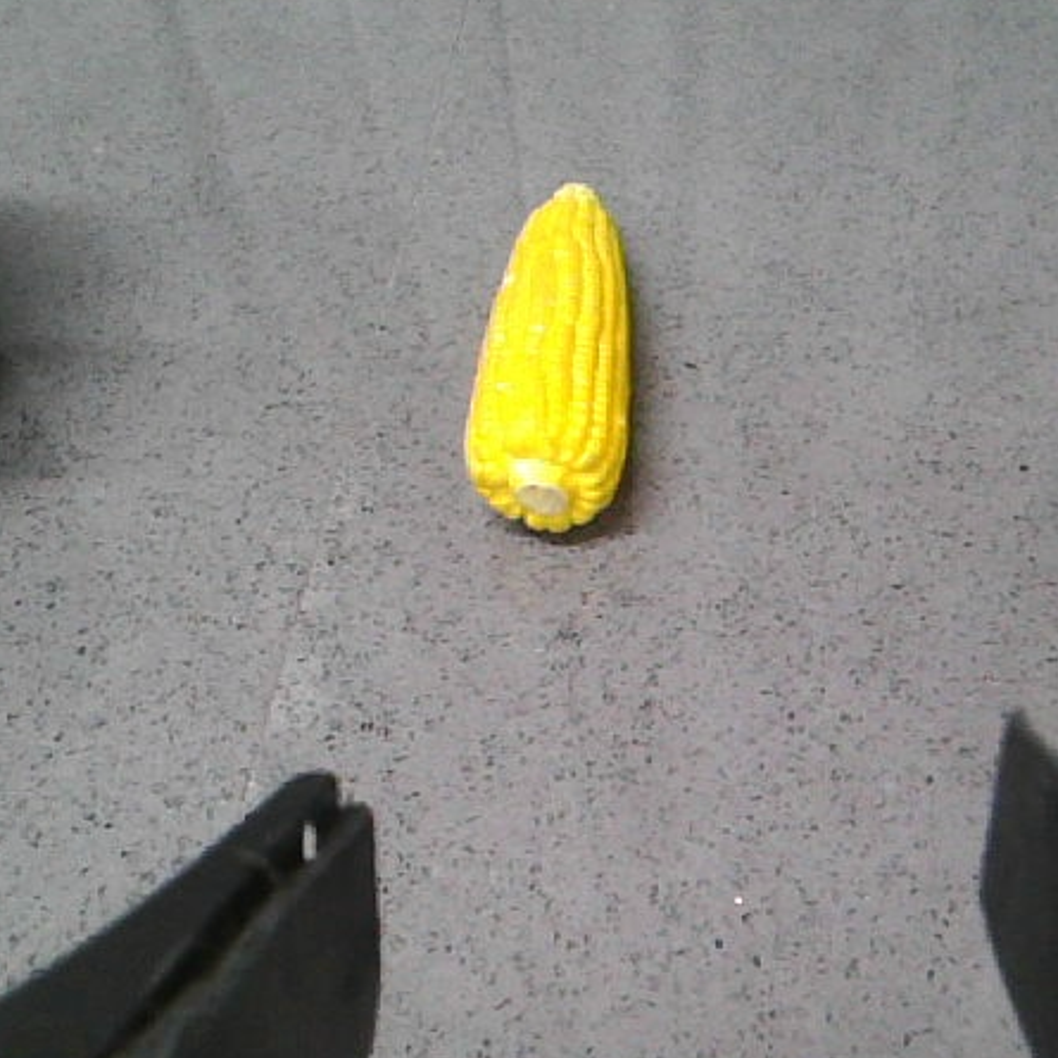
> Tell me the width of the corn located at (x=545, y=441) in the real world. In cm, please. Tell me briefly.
The corn located at (x=545, y=441) has a width of 4.9 cm.
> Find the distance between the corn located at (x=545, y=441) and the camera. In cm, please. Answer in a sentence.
The scene depth at the corn located at (x=545, y=441) is 35.6 cm.
